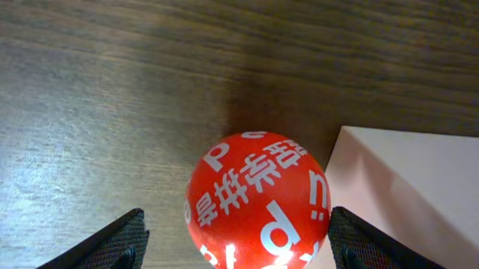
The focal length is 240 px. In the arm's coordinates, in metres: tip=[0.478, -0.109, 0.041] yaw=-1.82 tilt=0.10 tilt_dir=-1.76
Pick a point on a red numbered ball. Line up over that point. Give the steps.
Red numbered ball: at (258, 201)
Going straight down, the gripper lands at: (238, 221)
Gap right in the image ~ 0.006 m
Gap up in the image ~ 0.017 m
Image right, in the arm's axes = (cos(yaw), sin(yaw)) = (cos(-1.82), sin(-1.82)) = (-0.247, -0.969)
Image up, in the arm's axes = (-sin(yaw), cos(yaw)) = (0.969, -0.247)
Move = gap right * image right + gap up * image up = 0.006 * (-0.247, -0.969) + 0.017 * (0.969, -0.247) = (0.015, -0.010) m
New position = tip + move = (0.478, -0.109) + (0.015, -0.010) = (0.493, -0.119) m
Length of the move = sqrt(0.015**2 + (-0.010)**2) = 0.018 m
Already lined up (within 0.02 m)? 0.018 < 0.02, so yes
